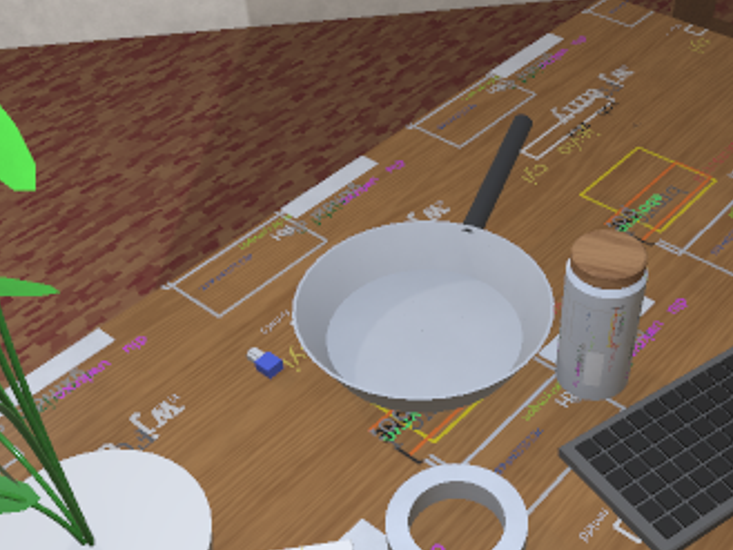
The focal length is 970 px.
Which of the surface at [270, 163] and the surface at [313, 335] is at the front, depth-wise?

the surface at [313, 335]

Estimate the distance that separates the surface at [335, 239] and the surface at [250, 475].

12.4 in

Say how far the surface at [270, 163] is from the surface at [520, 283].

69.0 in

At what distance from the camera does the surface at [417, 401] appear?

31.7 in

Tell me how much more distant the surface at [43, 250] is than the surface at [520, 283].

57.8 in

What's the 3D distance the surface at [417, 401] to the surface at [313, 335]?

5.5 in

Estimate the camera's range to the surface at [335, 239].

40.9 in

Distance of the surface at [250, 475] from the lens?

31.9 in

